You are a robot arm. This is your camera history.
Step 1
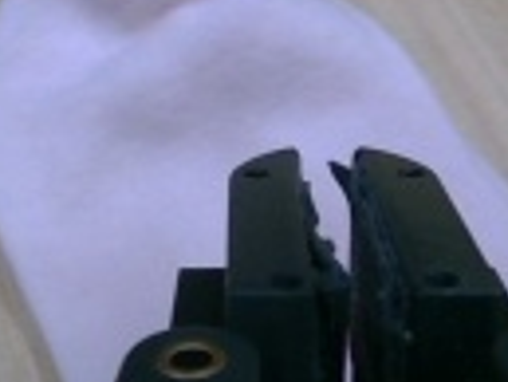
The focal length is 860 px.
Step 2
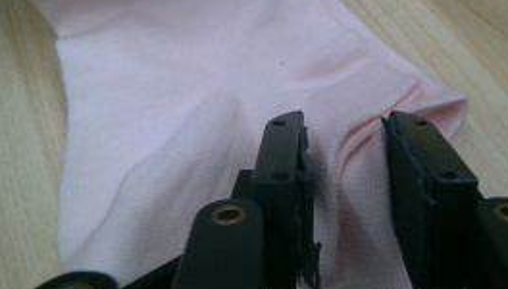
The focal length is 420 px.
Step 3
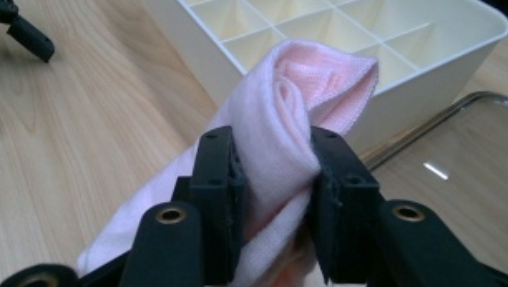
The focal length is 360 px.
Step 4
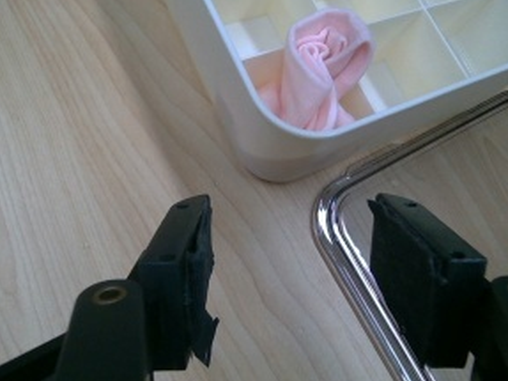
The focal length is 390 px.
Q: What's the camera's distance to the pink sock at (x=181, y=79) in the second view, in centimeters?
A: 10.9
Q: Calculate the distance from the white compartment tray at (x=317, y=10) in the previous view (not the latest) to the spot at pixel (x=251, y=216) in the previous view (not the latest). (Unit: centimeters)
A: 25.5
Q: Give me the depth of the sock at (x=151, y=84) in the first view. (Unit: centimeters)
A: 16.0
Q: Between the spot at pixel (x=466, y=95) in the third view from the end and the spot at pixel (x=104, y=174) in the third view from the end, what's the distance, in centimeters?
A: 10.0
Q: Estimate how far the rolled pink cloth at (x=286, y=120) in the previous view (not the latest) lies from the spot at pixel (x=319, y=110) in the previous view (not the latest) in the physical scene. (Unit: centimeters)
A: 2.4
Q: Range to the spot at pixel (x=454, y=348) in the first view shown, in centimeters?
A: 6.6
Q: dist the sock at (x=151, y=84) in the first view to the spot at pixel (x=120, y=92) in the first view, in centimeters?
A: 0.6
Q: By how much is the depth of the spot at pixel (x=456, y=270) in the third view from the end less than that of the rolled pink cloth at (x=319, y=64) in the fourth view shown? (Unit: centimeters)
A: 11.7
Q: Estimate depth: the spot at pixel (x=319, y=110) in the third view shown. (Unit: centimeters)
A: 11.1
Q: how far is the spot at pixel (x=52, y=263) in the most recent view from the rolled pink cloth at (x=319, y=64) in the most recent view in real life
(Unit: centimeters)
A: 16.3
